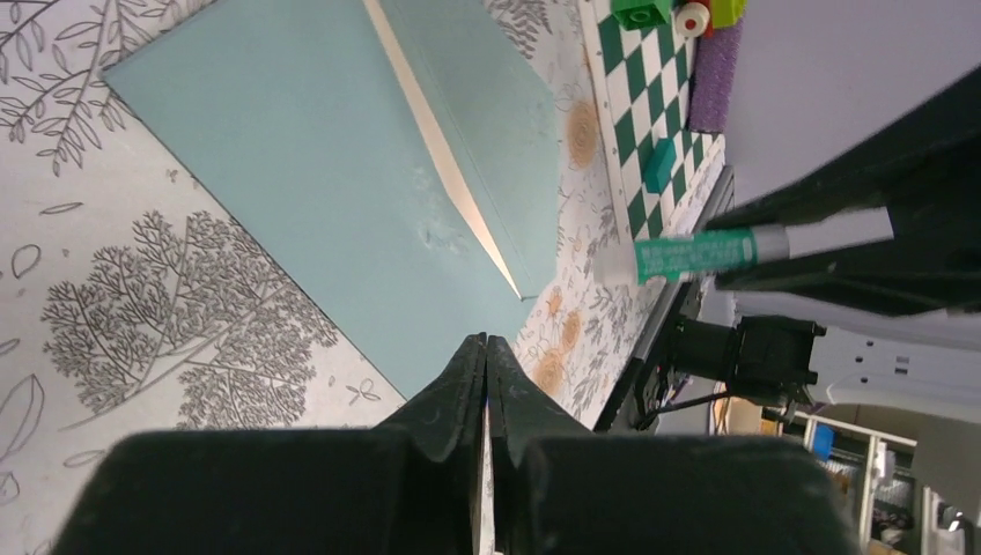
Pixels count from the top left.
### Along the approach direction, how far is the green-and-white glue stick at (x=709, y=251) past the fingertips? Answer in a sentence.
Measured along the approach axis, the fingertips are short of the green-and-white glue stick at (x=709, y=251) by 58 mm.

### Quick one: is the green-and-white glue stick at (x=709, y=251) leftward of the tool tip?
Nope.

